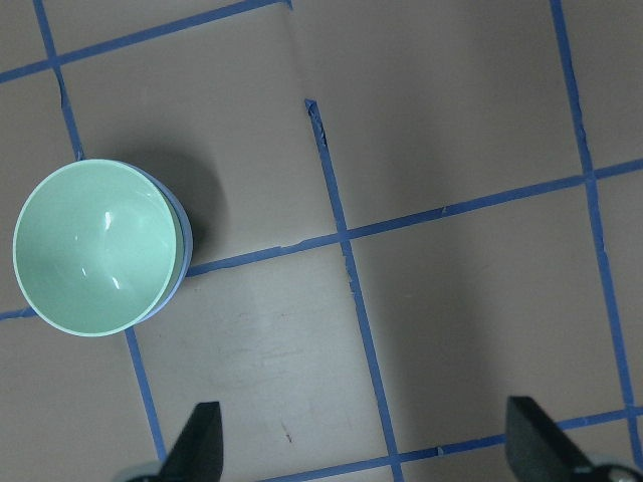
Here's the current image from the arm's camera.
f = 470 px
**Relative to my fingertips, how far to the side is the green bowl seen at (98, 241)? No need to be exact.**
Left: 24 centimetres

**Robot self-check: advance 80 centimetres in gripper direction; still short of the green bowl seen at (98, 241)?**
No

